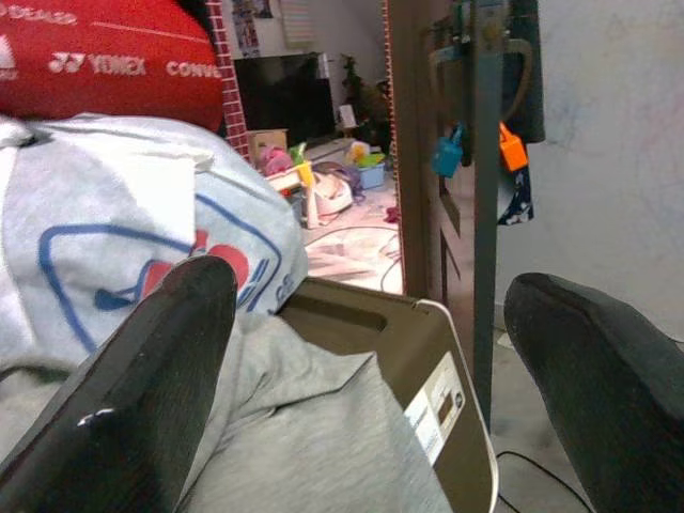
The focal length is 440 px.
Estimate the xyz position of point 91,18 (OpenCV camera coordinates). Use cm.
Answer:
(-19.2, -18.1, 32.8)

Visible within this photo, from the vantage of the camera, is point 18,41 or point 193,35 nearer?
point 18,41

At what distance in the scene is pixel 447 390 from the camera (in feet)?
1.173

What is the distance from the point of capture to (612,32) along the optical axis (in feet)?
3.527

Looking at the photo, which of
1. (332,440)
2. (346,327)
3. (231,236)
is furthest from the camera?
(346,327)

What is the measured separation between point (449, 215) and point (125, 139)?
27.42 inches

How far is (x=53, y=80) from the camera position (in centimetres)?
31.3

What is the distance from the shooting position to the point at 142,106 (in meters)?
0.372

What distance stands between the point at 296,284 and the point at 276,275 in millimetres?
56

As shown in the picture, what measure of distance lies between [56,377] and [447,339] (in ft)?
0.933

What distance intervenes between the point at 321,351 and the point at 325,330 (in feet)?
0.262

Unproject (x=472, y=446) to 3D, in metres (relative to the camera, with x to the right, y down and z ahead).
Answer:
(0.114, 0.168, 0.383)

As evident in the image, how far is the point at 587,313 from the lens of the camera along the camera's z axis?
76 mm

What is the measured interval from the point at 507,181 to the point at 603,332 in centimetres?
91.7

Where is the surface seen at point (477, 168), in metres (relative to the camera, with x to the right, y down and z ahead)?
(0.199, -0.132, 0.649)

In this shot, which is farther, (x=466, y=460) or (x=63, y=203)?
(x=466, y=460)

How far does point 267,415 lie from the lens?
0.803 feet

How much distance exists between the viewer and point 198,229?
32.4cm

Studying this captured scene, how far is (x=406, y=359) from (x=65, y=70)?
329 mm

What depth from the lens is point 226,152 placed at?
0.409 m

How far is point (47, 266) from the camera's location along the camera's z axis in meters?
0.248

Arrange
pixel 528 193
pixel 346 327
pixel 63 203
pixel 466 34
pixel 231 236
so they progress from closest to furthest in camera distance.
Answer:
pixel 63 203, pixel 231 236, pixel 346 327, pixel 466 34, pixel 528 193

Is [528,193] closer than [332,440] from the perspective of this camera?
No
